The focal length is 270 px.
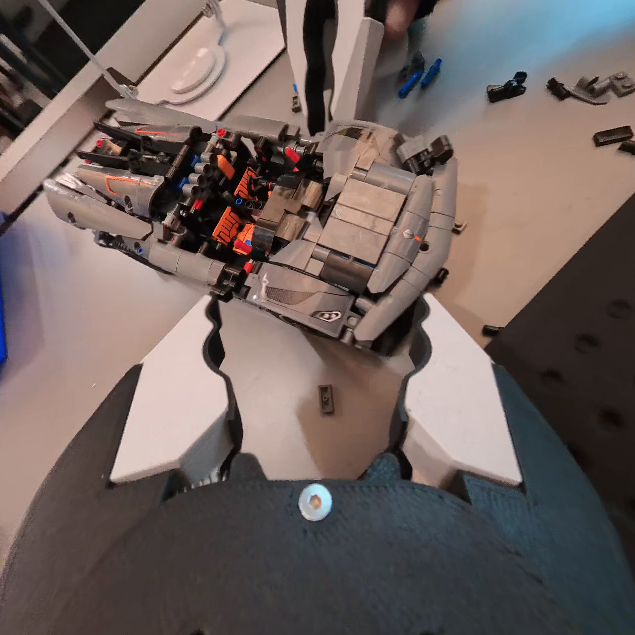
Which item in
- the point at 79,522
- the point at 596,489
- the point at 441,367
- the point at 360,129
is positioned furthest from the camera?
the point at 360,129

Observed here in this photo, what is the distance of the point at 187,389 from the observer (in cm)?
7.6

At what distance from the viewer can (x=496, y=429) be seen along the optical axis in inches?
2.59

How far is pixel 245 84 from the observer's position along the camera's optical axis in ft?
0.908

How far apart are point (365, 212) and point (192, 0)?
19.60 inches

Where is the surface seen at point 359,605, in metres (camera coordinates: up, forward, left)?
(-0.041, 0.038, -0.006)

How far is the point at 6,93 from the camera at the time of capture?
239.3cm

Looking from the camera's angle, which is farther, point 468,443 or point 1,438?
point 1,438

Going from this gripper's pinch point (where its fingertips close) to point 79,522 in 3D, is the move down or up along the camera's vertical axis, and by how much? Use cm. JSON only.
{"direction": "down", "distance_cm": 5.4}

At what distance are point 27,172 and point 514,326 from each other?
60.9 cm

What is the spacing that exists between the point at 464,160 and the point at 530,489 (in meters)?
0.201

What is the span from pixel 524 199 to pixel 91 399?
35.5cm

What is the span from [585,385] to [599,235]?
0.277 feet

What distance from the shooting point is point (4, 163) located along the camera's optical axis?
0.414m

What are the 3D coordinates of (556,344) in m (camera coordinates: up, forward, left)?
(-0.012, 0.123, -0.110)

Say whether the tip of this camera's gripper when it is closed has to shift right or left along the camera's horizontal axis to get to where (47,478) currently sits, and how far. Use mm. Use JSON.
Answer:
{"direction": "left", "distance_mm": 58}

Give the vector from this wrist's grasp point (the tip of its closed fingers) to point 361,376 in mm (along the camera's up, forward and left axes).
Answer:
(-52, 13, -27)

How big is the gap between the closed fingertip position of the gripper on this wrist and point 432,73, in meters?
0.202

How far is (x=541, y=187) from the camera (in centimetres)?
16.3

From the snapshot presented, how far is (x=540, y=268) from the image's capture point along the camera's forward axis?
15.1cm

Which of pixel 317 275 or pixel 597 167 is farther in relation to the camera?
pixel 597 167

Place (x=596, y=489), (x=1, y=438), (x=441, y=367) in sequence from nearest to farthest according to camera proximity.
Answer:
(x=441, y=367), (x=596, y=489), (x=1, y=438)

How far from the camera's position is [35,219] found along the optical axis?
0.337 m

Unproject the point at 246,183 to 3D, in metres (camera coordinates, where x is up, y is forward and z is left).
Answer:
(0.087, 0.173, 0.046)

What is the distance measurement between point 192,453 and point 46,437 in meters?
0.275

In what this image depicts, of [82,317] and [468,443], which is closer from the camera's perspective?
[468,443]

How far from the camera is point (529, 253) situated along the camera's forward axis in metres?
0.155
